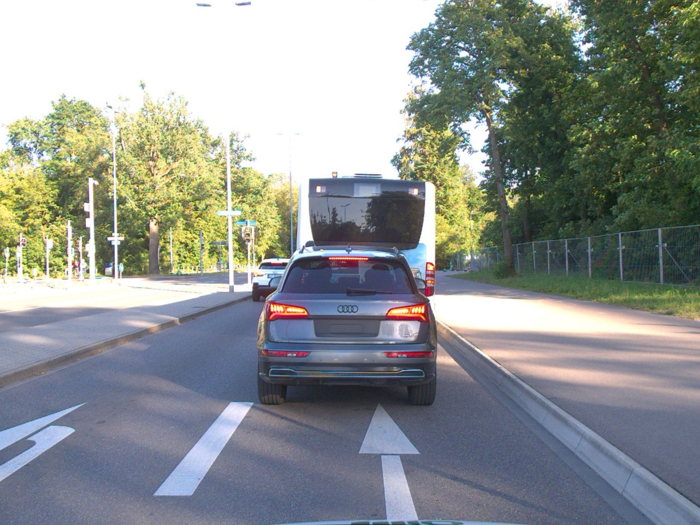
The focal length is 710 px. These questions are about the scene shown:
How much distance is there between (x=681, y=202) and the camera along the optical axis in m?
23.7

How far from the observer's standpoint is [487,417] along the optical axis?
695cm

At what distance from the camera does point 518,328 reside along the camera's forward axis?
1334 centimetres

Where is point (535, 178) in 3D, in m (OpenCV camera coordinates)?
(12.55, -5.43, 47.51)

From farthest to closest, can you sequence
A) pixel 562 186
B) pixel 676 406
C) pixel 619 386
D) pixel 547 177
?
pixel 547 177 → pixel 562 186 → pixel 619 386 → pixel 676 406

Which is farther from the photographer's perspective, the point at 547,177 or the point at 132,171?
the point at 132,171

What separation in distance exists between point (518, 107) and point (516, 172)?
7691 millimetres

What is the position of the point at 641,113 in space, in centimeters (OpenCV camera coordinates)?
(1179, -577, 2825)

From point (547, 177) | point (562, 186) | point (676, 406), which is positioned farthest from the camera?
point (547, 177)

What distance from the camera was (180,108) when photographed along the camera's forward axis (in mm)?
65349

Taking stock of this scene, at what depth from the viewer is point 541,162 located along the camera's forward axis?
133 ft

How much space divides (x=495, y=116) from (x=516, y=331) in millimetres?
28760

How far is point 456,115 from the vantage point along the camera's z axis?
3755 centimetres

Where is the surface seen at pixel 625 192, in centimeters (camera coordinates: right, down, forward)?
(1111, -267, 2811)

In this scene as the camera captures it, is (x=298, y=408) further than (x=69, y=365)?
No

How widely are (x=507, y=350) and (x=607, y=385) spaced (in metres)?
3.06

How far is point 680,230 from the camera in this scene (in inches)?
968

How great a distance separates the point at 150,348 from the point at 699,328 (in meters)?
9.56

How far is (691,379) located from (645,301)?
10889mm

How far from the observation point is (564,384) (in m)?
7.68

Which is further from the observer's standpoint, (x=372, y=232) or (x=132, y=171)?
(x=132, y=171)

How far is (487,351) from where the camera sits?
34.3ft

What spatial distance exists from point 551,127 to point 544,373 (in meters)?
33.5
